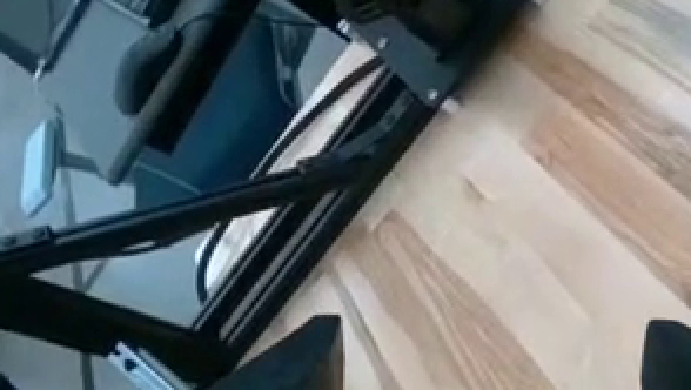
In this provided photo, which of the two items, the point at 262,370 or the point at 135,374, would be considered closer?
the point at 262,370

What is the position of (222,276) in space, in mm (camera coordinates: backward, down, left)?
(-744, 78, 116)

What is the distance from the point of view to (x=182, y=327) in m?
0.691

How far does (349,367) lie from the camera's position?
1.905 feet

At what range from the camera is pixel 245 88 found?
159.5 cm

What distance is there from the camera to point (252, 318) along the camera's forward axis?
2.244 ft

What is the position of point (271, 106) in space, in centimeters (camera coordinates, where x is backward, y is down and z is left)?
(-160.7, -18.0, 14.8)

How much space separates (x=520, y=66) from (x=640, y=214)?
0.577ft

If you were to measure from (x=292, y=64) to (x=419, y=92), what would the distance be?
3.578ft

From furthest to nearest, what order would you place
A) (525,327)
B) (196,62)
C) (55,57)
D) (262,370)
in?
(55,57) > (196,62) > (525,327) > (262,370)

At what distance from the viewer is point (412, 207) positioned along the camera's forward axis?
601mm

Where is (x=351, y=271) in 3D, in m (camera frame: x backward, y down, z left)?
(-0.627, 0.063, -0.006)

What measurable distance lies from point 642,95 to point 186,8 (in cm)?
63.9

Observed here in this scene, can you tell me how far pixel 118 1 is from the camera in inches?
43.04

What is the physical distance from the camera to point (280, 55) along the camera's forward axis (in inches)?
65.79

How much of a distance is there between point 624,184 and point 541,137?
83 millimetres

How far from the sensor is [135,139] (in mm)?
931

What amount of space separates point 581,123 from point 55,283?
0.408m

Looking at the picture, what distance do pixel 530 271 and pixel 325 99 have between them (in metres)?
0.334

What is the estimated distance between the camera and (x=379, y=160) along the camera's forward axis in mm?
634

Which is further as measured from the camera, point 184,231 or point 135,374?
point 135,374

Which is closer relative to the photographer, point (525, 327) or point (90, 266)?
point (525, 327)

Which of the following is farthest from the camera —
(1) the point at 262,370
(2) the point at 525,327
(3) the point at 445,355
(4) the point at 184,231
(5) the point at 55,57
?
(5) the point at 55,57
